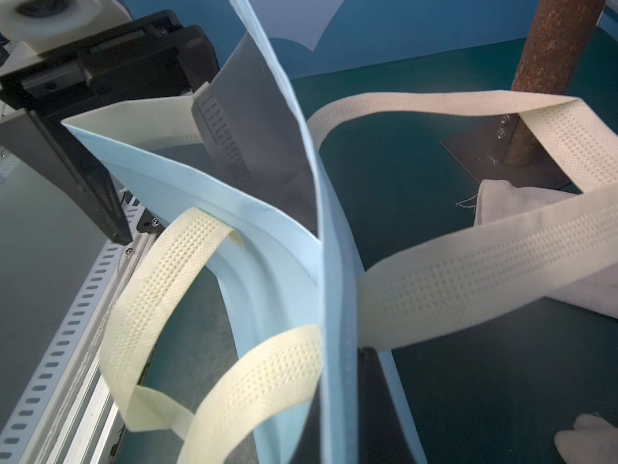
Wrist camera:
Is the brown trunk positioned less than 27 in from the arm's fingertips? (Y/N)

Y.

